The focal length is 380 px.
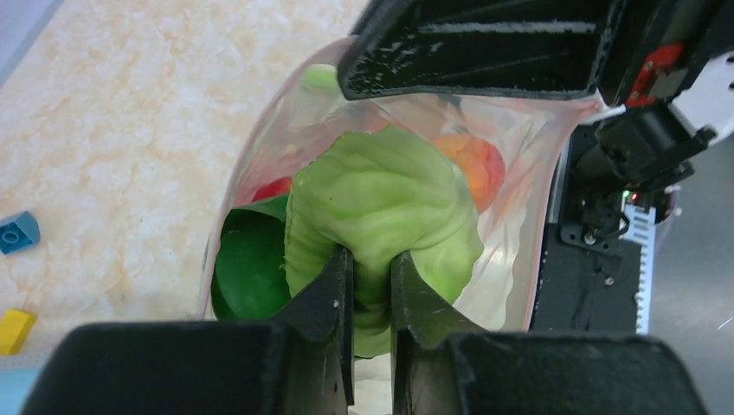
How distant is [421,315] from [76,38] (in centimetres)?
63.9

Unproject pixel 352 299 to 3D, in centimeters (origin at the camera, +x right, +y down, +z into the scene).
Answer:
(-0.6, 2.9, 11.9)

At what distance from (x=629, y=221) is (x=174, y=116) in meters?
0.582

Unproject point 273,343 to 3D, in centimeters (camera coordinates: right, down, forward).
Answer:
(-1.1, 1.4, 4.0)

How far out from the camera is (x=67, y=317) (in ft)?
1.303

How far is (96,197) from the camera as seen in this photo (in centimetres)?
43.7

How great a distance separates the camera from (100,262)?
416mm

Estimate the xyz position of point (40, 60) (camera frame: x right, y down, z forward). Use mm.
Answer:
(-438, -194, 487)

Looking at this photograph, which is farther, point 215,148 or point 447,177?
point 215,148

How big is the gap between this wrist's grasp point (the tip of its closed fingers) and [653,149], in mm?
328

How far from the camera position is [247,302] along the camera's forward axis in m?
0.180

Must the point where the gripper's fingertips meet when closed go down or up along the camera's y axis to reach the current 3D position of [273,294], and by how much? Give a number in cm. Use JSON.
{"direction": "down", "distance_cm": 2.3}

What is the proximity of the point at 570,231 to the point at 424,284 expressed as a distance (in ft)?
1.342

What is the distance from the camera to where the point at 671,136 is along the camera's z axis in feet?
1.085

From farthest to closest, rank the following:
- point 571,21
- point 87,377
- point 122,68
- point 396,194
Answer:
point 122,68, point 396,194, point 571,21, point 87,377

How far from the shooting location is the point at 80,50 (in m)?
0.495

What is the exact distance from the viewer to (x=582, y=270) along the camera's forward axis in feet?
1.433

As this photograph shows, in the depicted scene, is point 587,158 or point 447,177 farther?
point 587,158

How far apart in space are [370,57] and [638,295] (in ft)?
1.522

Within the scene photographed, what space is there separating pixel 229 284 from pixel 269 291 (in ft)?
0.065

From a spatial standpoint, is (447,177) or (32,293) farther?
(32,293)

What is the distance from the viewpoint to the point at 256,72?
0.498 metres

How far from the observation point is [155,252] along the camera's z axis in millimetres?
422

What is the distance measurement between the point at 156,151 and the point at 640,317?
0.607m

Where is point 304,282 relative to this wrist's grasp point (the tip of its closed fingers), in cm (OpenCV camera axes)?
(-2.8, 1.1, 0.2)

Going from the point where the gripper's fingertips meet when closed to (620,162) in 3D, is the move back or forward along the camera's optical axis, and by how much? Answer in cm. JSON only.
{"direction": "forward", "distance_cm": 22.2}

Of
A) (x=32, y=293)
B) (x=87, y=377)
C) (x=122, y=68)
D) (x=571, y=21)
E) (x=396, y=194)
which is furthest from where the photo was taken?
(x=122, y=68)
